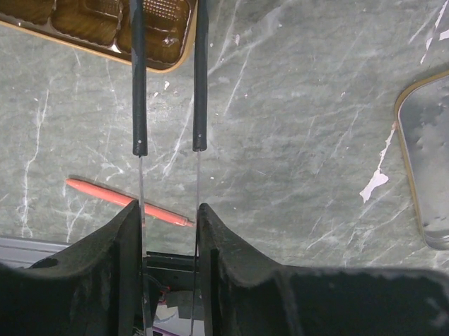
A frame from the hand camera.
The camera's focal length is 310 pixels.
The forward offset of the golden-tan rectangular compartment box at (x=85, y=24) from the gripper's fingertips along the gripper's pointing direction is 11.8 centimeters.
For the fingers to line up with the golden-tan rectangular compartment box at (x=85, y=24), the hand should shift 5.9 centimeters to the left.
